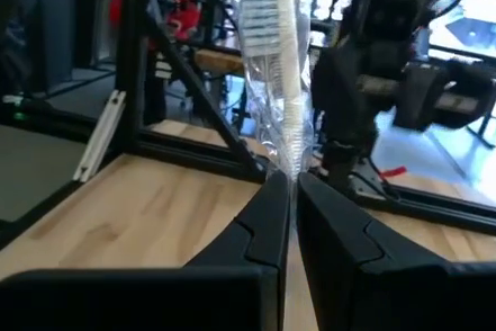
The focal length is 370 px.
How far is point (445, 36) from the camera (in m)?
4.064
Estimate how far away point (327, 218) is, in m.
0.076
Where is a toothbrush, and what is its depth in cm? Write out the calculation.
Location: (269, 30)
Endpoints: (245, 66), (298, 60)
Size in pixels = sqrt((298 - 245)^2 + (66 - 60)^2) = 53 px
Physical size: about 1.7 cm
Distance from the camera = focal length * physical size / size in pixels = 370 * 1.7 / 53 = 11.9 cm
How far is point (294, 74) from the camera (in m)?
0.118
